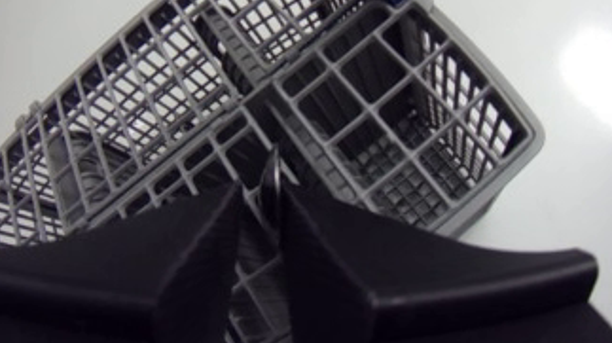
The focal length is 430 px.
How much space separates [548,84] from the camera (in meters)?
0.221

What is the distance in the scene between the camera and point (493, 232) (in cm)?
21.5

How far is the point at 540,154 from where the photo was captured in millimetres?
215

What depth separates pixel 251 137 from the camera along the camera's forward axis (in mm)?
137

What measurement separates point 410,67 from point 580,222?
154 millimetres

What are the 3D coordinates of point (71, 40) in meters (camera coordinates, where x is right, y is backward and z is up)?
(-0.236, -0.369, 0.124)

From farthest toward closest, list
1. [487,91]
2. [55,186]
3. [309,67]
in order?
[55,186], [309,67], [487,91]

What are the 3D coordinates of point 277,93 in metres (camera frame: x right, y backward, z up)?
(-0.009, -0.133, 0.024)

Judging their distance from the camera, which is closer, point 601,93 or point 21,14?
point 601,93

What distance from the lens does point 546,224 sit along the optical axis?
0.675 ft

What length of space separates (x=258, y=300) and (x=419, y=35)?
0.095 metres

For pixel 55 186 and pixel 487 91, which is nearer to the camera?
pixel 487 91

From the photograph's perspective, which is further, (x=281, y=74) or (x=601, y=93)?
(x=601, y=93)

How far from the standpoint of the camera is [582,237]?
0.645 feet

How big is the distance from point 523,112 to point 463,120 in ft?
0.059

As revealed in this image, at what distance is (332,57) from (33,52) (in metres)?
0.409

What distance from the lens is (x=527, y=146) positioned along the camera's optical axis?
10.8 cm

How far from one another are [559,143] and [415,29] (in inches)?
5.50

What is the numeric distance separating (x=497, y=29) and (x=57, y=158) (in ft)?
0.838

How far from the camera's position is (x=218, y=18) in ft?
0.525

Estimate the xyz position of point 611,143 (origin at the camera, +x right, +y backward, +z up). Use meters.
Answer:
(0.175, -0.201, 0.006)

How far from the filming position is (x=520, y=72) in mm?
229

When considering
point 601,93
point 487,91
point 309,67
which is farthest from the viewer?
point 601,93
